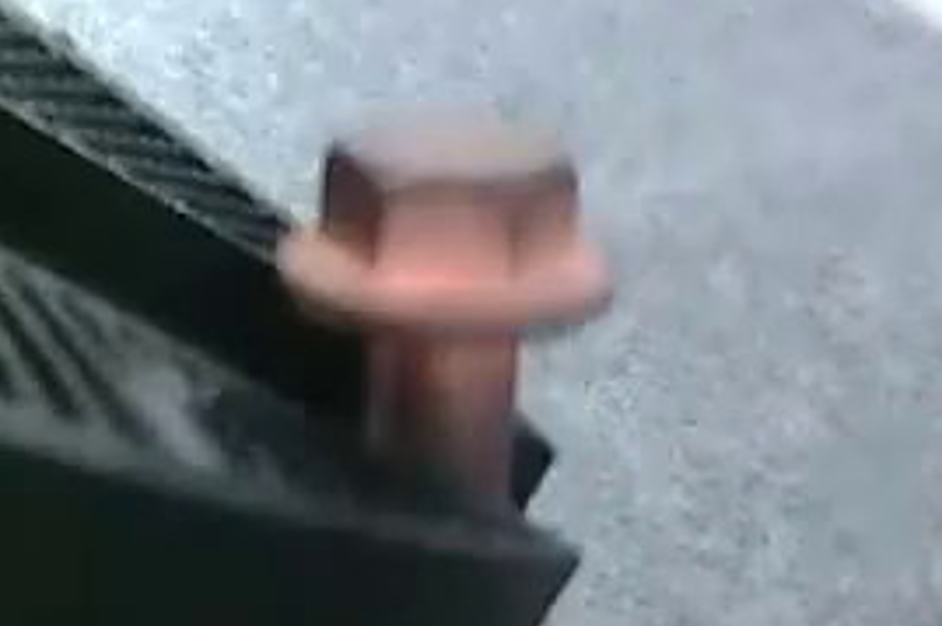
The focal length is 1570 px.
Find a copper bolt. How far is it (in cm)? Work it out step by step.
Position in the image: (446, 246)
Opposite edges: (368, 426), (515, 132)
Span in pixels = sqrt((515 - 368)^2 + (426 - 132)^2) = 329 px
True span ≈ 2.3 cm
Distance from the camera = focal length * true span / span in pixels = 1570 * 2.3 / 329 = 11.0 cm
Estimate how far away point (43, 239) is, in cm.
11.0
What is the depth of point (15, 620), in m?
0.073
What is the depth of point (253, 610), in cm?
8.4
